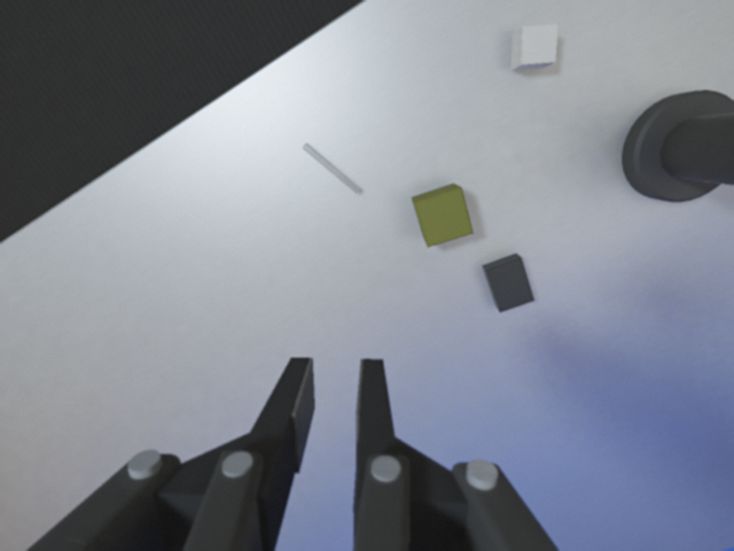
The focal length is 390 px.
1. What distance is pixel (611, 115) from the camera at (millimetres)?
335
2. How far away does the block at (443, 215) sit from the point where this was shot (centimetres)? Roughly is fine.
33
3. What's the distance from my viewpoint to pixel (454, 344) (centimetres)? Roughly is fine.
41
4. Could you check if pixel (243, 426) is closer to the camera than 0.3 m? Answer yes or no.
No
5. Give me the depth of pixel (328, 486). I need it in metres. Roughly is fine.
0.48
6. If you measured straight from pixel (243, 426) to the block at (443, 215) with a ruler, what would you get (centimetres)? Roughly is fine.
33
